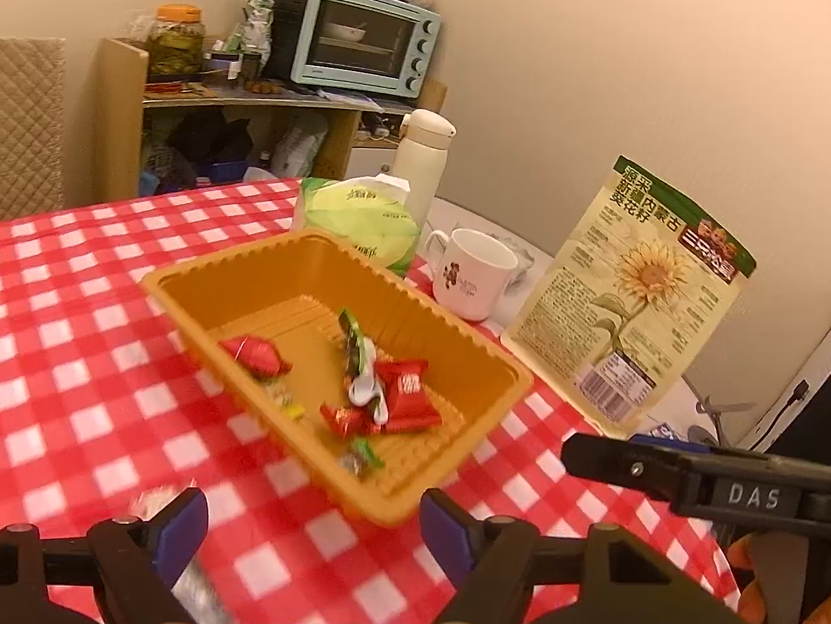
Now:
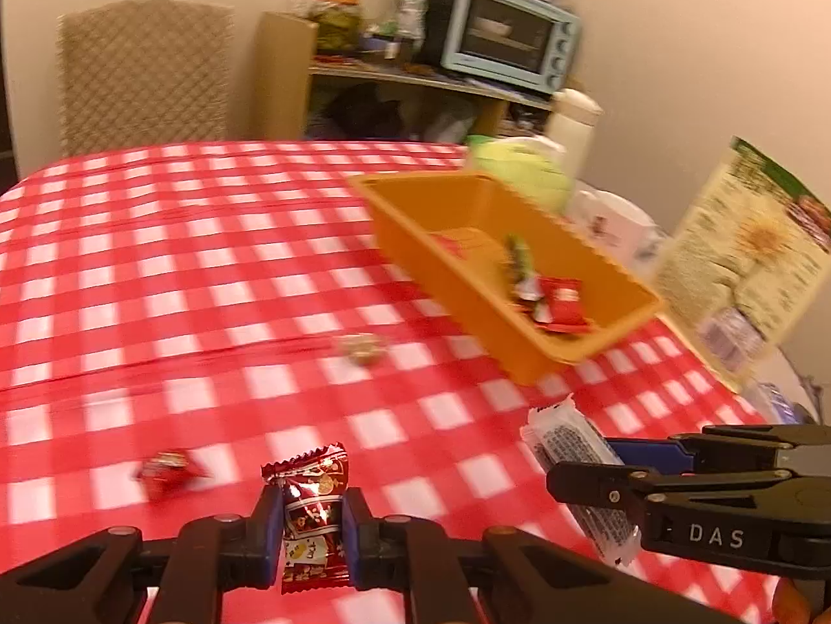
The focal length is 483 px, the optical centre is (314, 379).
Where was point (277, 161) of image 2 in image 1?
[87, 237]
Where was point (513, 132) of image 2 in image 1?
[369, 143]
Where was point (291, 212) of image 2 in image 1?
[94, 313]
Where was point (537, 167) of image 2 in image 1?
[379, 213]
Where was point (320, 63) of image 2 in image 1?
[154, 94]
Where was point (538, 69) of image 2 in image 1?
[396, 72]
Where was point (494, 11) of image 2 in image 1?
[347, 17]
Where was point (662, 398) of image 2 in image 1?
[530, 481]
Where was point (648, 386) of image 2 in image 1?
[514, 469]
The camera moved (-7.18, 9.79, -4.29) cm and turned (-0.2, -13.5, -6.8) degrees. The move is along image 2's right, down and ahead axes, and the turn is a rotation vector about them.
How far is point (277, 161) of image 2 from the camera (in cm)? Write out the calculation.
Same point in image 1: (87, 237)
Lens distortion: too large to triangulate
Depth: about 60.3 cm
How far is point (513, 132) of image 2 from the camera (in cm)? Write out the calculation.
Same point in image 1: (369, 143)
Lens distortion: too large to triangulate
Depth: about 121.3 cm
